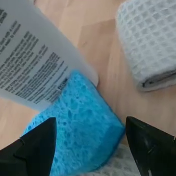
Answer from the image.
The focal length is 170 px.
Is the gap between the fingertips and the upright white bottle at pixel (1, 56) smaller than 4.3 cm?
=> nope
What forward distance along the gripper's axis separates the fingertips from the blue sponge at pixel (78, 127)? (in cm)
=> 1.3 cm
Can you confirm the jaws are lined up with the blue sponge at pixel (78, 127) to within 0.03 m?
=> yep
